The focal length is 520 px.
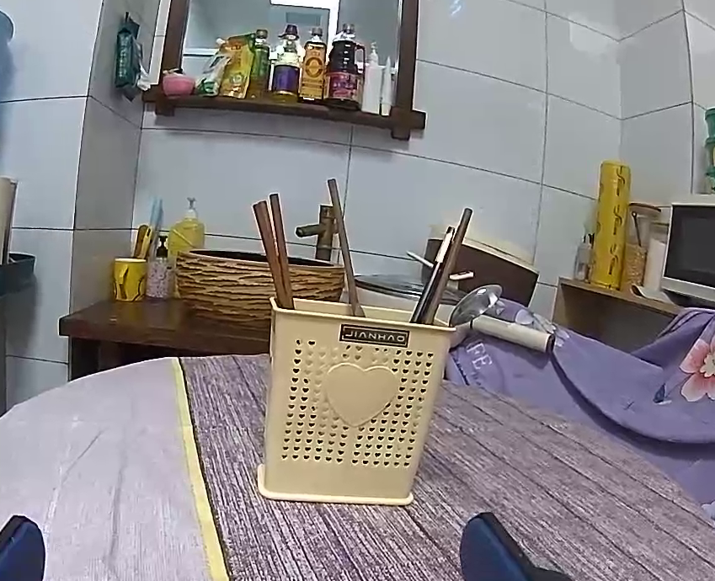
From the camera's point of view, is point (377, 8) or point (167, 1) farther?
point (377, 8)

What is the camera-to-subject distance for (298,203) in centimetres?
142.3

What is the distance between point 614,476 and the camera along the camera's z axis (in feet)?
1.743

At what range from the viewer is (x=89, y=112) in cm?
96.9

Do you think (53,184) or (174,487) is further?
(53,184)

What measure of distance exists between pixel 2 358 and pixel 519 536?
1.092 meters

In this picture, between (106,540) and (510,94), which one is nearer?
(106,540)

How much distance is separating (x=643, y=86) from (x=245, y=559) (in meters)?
1.699

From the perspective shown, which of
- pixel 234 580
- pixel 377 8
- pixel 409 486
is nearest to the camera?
pixel 234 580

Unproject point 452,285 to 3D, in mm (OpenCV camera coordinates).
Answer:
(213, -16, 1149)

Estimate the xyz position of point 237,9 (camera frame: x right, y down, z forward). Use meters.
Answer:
(-0.304, -0.842, 1.348)

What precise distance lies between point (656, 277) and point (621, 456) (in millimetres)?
786

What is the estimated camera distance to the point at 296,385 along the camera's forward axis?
14.86 inches

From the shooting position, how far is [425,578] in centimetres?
30.8

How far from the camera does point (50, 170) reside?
948 mm

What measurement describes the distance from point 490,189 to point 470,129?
18.3 centimetres

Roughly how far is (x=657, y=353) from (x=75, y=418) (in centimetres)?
106.0

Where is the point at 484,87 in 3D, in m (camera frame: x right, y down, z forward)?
(0.401, -0.611, 1.455)

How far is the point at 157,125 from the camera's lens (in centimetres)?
134.5

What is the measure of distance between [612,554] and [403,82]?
130.6cm

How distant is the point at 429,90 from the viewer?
1.436 metres

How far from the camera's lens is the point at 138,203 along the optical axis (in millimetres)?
1359

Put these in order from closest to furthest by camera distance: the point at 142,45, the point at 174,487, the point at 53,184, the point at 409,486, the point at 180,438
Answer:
the point at 174,487, the point at 409,486, the point at 180,438, the point at 53,184, the point at 142,45
